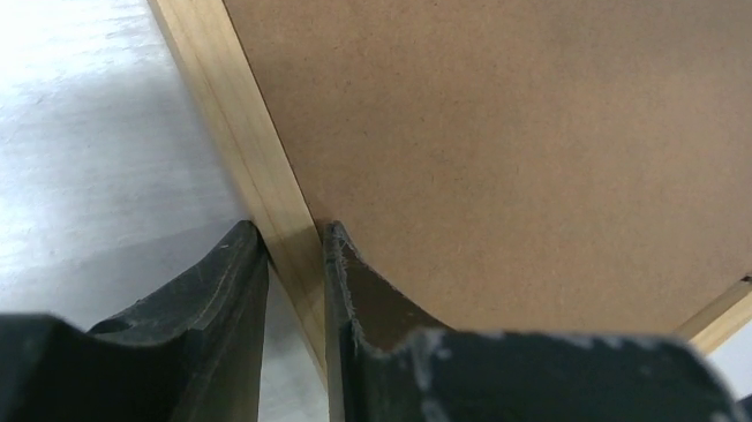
In the gripper's forward direction, the gap from the tips to the brown fibreboard backing at (524, 49) measures 6 centimeters.
Compared with the fingertips, the brown fibreboard backing at (524, 49) sits off to the side by 8 centimeters right.
